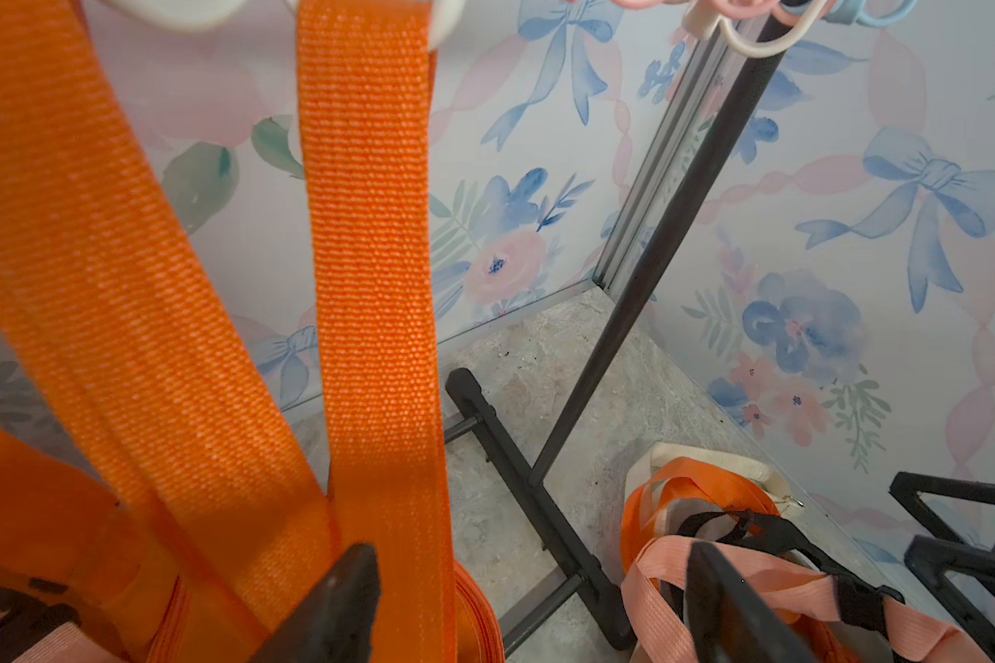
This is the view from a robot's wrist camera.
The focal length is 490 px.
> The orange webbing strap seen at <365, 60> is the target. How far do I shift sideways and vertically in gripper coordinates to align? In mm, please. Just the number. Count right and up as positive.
(-31, 81)
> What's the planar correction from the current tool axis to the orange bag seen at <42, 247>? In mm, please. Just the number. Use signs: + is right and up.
(-77, 58)
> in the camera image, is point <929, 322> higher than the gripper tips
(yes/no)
Yes
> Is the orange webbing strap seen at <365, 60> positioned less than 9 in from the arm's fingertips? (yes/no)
Yes
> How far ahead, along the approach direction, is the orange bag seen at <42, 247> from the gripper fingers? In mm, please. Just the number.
8
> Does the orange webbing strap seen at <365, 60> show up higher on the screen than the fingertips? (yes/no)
Yes
